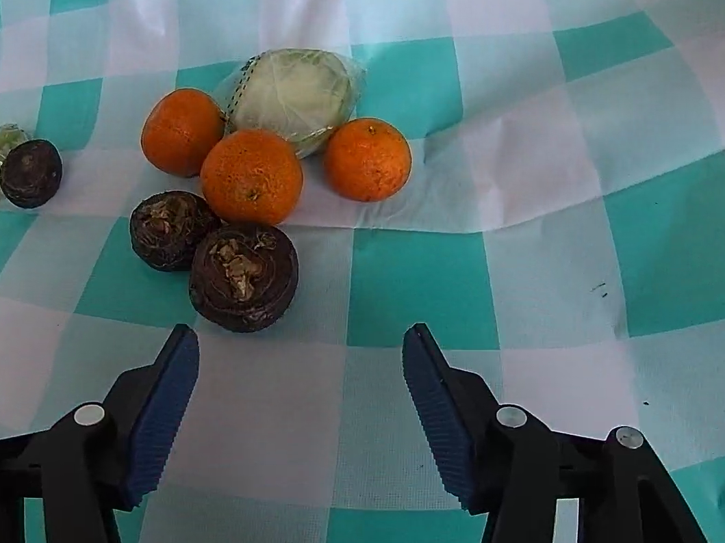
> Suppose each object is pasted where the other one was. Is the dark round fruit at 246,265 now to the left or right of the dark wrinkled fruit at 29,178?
left
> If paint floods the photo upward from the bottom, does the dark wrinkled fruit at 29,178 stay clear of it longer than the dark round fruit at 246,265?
yes
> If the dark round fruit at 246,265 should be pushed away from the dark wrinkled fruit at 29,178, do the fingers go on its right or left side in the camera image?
left
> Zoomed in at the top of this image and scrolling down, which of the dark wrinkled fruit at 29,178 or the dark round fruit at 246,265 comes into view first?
the dark wrinkled fruit
